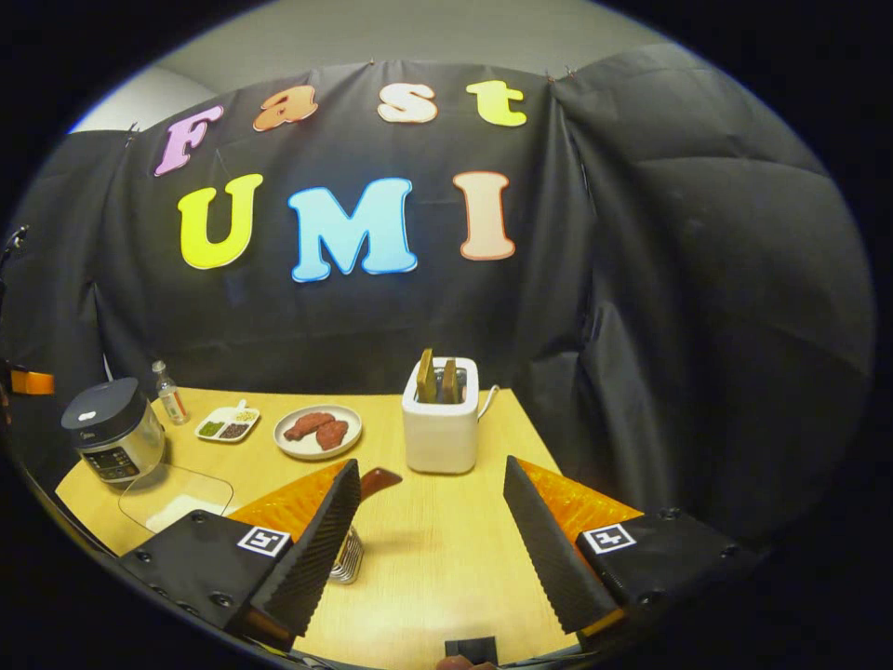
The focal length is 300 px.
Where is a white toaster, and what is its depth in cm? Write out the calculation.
Pixel: (442, 414)
Opposite edges: (403, 415), (477, 415)
Size in pixels = 477 - 403 = 74 px
Real size ~ 11.5 cm
Depth = focal length * real size / size in pixels = 300 * 11.5 / 74 = 46.6 cm
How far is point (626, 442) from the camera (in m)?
0.642
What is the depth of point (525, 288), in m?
0.876
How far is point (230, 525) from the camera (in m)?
0.061
